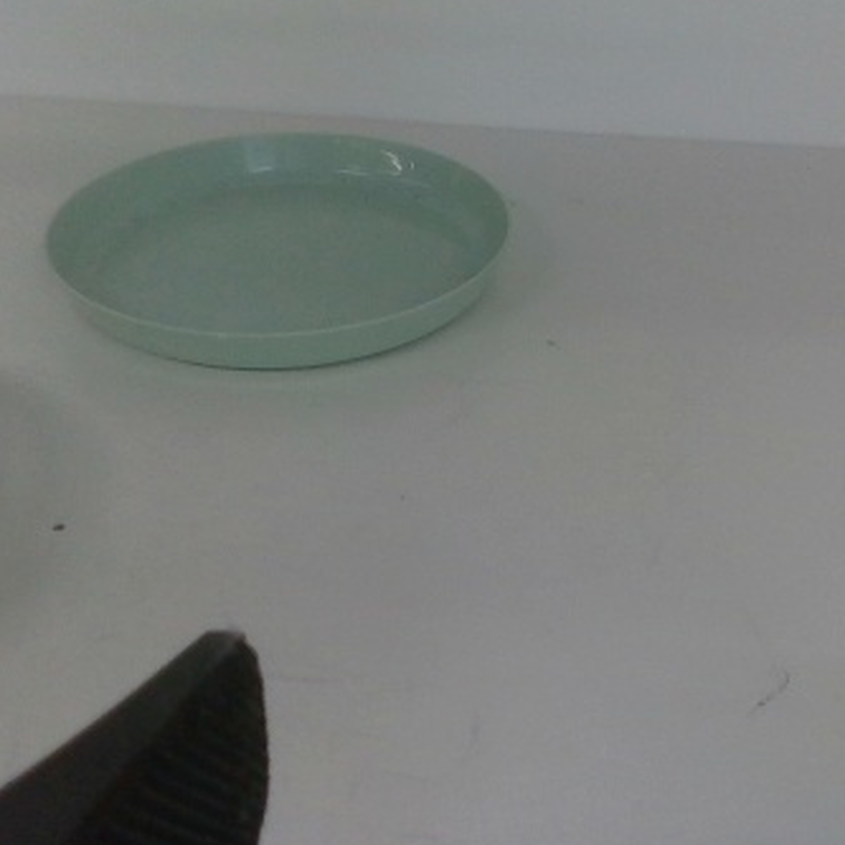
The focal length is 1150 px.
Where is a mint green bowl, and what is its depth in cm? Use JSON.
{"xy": [277, 249], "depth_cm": 48.7}
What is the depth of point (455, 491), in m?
0.365
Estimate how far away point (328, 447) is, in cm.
38.1
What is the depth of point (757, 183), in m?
0.567
